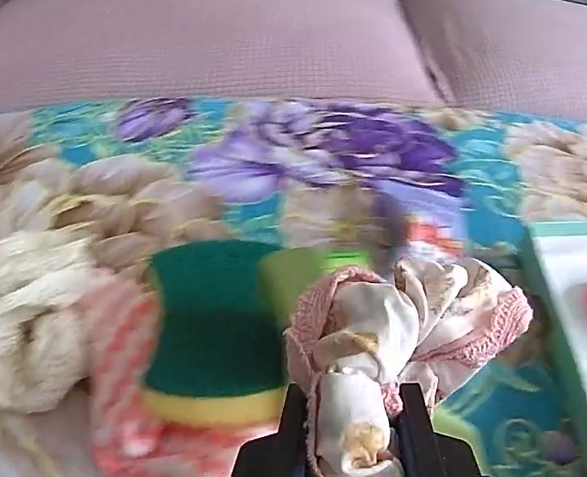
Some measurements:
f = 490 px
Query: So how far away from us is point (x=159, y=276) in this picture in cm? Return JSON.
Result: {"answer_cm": 23.9}
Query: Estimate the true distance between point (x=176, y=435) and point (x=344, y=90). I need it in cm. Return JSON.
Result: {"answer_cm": 35.6}
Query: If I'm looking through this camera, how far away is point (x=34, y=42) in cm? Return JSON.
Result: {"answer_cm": 55.3}
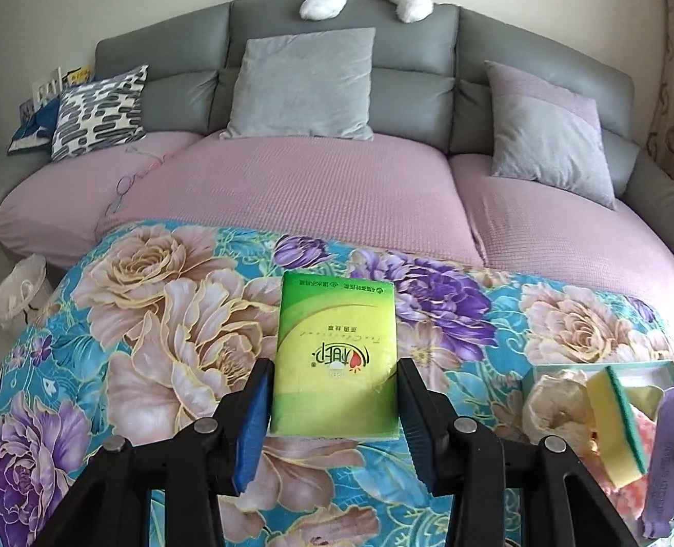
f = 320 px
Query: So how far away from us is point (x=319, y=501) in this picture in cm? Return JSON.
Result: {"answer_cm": 19.9}
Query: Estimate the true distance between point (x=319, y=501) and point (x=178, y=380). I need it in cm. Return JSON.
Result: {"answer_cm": 17.1}
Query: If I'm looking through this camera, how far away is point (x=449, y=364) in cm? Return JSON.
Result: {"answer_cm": 29.7}
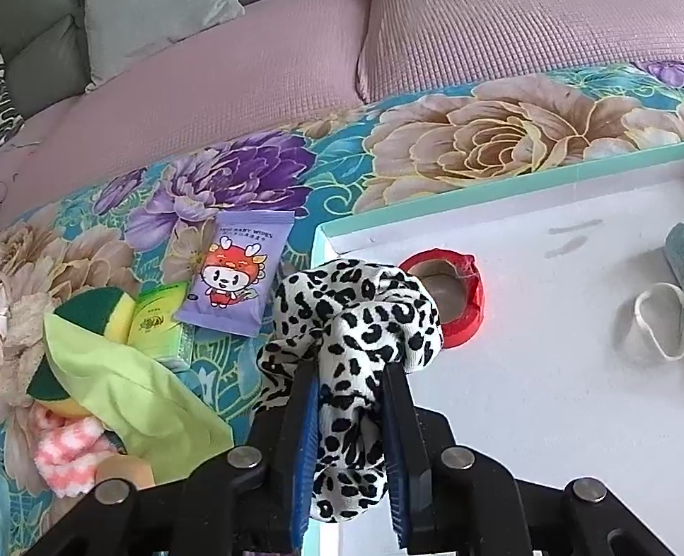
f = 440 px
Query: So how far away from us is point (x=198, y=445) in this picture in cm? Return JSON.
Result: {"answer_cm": 24.1}
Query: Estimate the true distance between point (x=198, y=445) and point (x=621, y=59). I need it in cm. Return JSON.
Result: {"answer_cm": 49.8}
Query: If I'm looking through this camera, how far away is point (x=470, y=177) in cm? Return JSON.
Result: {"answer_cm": 29.3}
